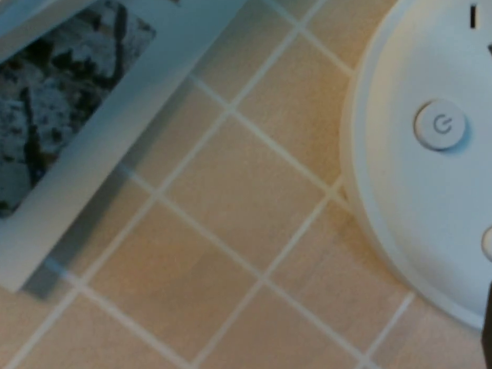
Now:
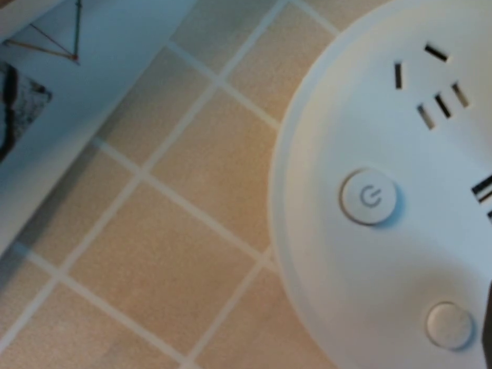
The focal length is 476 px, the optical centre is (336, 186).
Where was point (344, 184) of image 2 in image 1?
[419, 111]
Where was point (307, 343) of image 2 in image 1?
[370, 267]
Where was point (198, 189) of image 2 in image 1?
[278, 125]
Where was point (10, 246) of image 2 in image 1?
[115, 167]
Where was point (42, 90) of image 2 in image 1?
[147, 28]
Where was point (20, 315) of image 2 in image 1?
[123, 227]
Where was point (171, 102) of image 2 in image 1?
[257, 45]
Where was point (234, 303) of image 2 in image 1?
[307, 228]
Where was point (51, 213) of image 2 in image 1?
[151, 139]
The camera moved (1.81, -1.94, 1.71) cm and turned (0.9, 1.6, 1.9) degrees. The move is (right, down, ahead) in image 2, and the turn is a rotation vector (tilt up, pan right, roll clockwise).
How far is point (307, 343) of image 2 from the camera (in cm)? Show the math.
Match in image 1: (370, 267)
Lens distortion: small
Corrected for the turn = (370, 267) rotated by (-0.9, -1.6, -1.9) degrees = (360, 274)
Shift in y = 274 − 343 = -69 px
Pixels from centre = 274 − 186 = 88 px
Depth = (focal length × move down − pixels from centre × move ahead) ÷ shift = (476 × (-1.94) − 88 × 1.71) ÷ (-69) = (-923.44 − 150.48) ÷ (-69) = -1073.92 ÷ (-69) = 15.6 cm
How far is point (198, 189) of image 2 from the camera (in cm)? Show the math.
Match in image 1: (278, 125)
Lens distortion: small
Corrected for the turn = (278, 125) rotated by (-0.9, -1.6, -1.9) degrees = (263, 135)
Shift in x = 263 − 198 = 65 px
Pixels from centre = 263 − 336 = -73 px
Depth = (focal length × move right − pixels from centre × move ahead) ÷ shift = (476 × 1.81 − (-73) × 1.71) ÷ 65 = (861.56 − (-124.83)) ÷ 65 = 986.39 ÷ 65 = 15.2 cm
